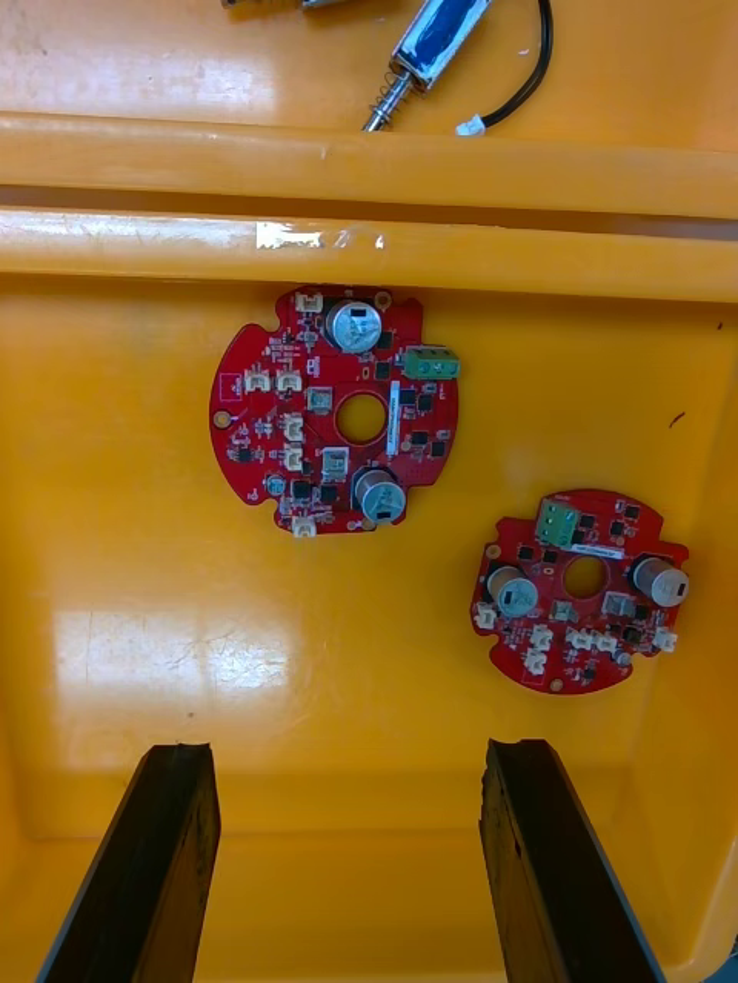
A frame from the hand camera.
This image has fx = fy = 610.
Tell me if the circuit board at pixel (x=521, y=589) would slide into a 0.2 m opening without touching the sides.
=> yes
